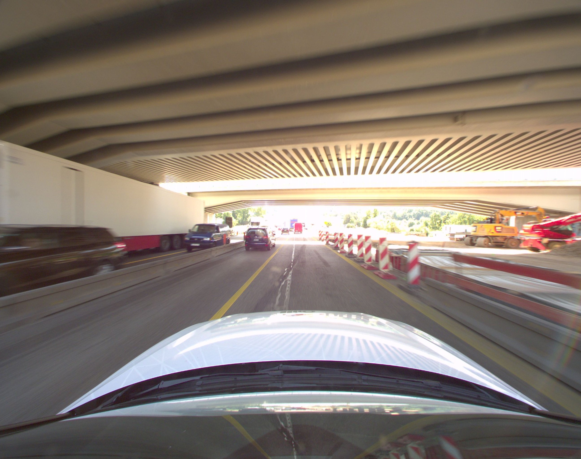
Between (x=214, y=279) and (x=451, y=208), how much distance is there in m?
39.7

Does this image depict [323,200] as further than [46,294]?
Yes

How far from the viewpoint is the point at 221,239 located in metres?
15.7

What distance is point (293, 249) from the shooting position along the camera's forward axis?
15.8m

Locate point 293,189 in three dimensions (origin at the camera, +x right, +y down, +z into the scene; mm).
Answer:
(-106, -5273, 29848)

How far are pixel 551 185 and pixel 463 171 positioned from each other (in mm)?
11562

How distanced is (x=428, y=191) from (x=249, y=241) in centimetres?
2393

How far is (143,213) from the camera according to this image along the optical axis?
11833 mm

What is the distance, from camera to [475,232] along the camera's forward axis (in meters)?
23.4

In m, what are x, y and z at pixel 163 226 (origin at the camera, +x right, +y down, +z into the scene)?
(-8.23, -0.12, 13.67)

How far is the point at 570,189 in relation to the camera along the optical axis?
77.3 feet

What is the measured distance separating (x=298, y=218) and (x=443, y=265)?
60.1 m

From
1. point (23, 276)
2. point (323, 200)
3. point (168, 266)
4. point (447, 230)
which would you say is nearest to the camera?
point (23, 276)

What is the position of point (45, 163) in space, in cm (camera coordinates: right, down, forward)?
(-827, -212, 723)

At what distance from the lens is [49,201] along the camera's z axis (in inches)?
289

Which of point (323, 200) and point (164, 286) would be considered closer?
point (164, 286)

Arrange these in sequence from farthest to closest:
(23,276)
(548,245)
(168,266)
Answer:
(548,245)
(168,266)
(23,276)

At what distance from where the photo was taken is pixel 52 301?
13.0ft

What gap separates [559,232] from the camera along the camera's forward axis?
19.0 metres

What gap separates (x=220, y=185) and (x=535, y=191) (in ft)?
130

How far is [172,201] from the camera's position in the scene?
578 inches

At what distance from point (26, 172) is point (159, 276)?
16.9 feet

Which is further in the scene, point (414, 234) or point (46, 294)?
point (414, 234)
